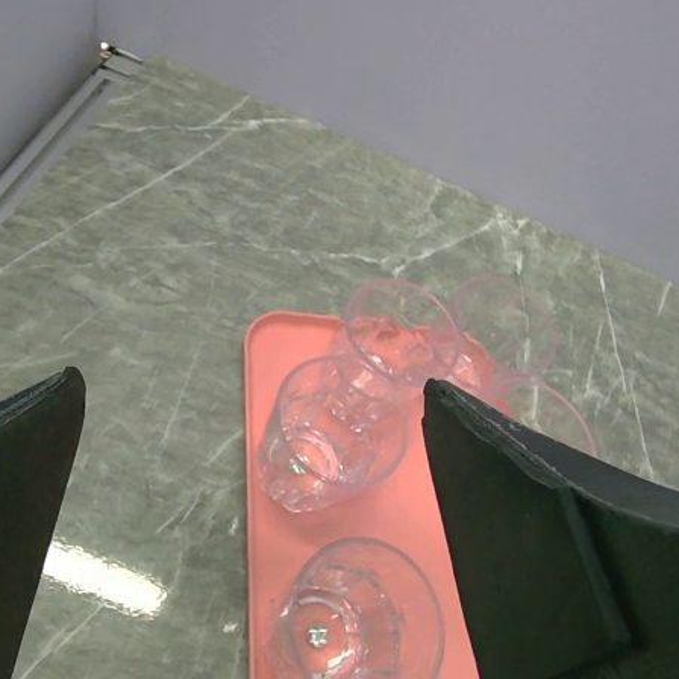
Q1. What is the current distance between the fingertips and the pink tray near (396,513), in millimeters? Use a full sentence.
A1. Measured from the fingertips, the pink tray near (396,513) is 317 millimetres away.

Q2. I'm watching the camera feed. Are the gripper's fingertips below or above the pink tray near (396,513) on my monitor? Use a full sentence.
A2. In the image, the gripper's fingertips are above the pink tray near (396,513).

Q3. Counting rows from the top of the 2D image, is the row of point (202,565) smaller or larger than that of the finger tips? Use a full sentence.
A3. The row number is larger for point (202,565).

